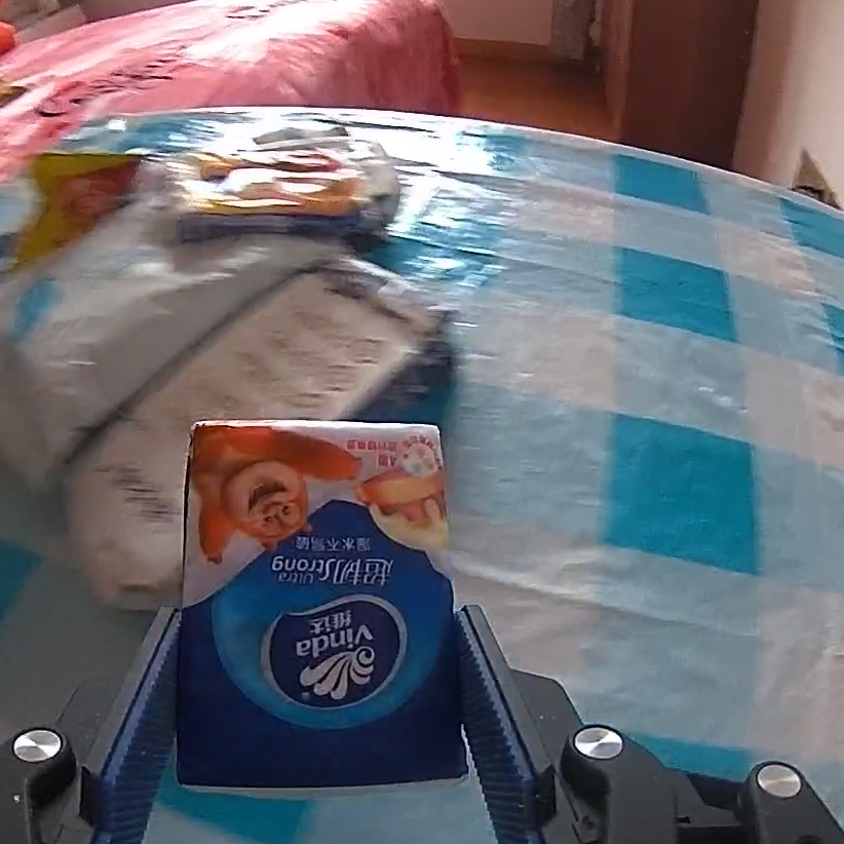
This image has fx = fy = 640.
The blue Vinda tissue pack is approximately 51 millimetres in width.
